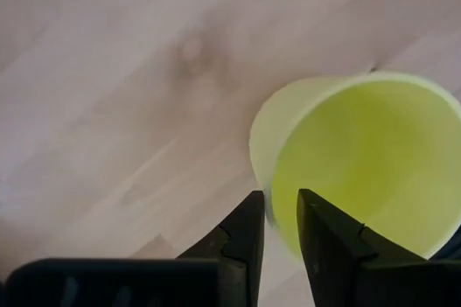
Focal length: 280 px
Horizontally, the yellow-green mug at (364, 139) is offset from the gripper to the right.
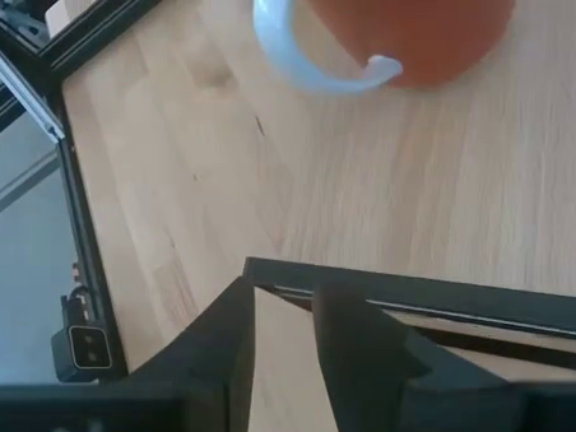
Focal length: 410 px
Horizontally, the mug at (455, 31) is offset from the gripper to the right.
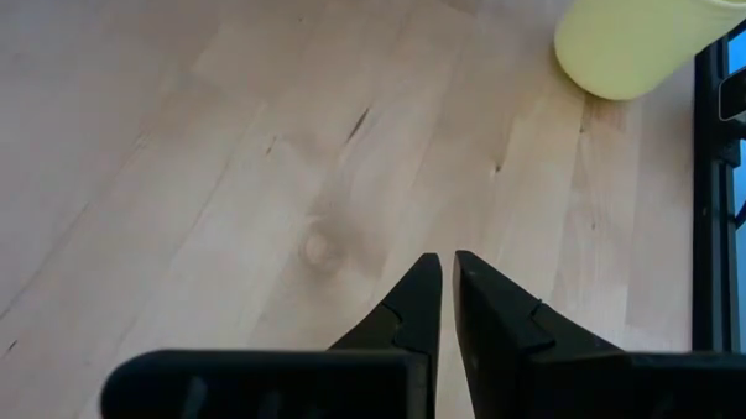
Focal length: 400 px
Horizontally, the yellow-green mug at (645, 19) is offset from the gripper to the right.
